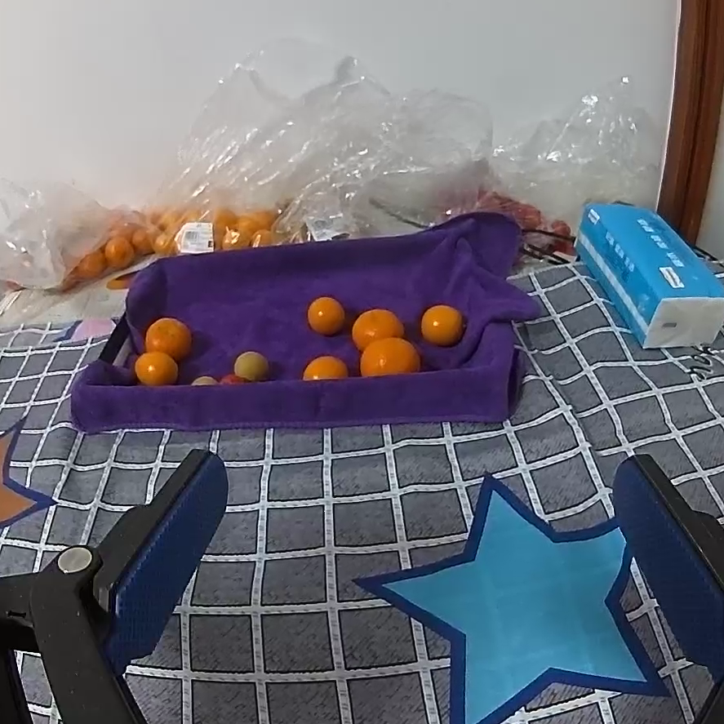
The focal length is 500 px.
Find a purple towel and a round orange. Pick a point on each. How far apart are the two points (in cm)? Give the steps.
Purple towel: at (241, 302), depth ~ 47.1 cm
Round orange: at (386, 353), depth ~ 35.2 cm
Gap in the image plane ~ 15.7 cm
Depth gap = 47.1 - 35.2 = 11.9 cm
Total distance = sqrt(gap in the image plane**2 + depth gap**2) = sqrt(15.7**2 + 11.9**2) = 19.7 cm
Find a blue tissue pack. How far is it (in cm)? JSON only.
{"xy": [654, 280], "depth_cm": 37.4}
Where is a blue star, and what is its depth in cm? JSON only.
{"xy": [526, 604], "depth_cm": 23.4}
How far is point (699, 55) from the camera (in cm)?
52.1
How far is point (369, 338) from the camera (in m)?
0.39
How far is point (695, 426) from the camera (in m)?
0.32
